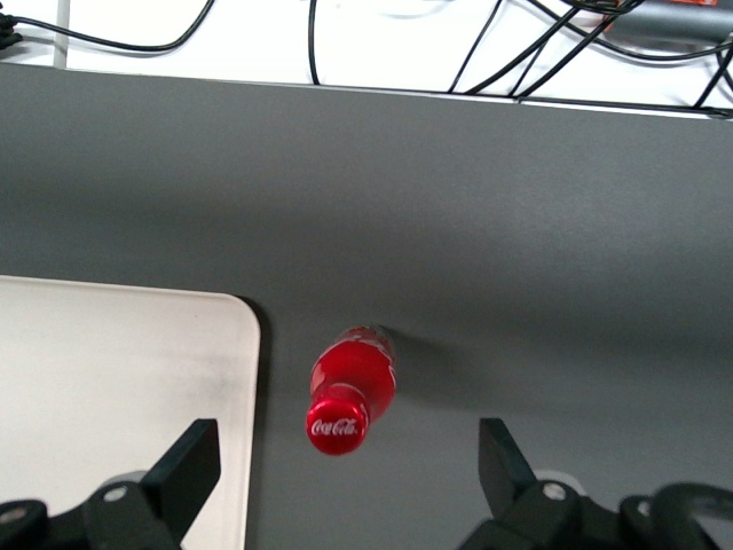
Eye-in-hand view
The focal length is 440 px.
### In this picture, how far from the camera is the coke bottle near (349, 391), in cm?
20.2 cm

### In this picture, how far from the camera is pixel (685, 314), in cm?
36.6 cm

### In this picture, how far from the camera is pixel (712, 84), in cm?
37.0 cm

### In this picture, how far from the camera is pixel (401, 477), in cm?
37.2 cm

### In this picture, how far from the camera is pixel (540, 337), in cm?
36.9 cm

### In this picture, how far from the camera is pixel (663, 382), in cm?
36.6 cm

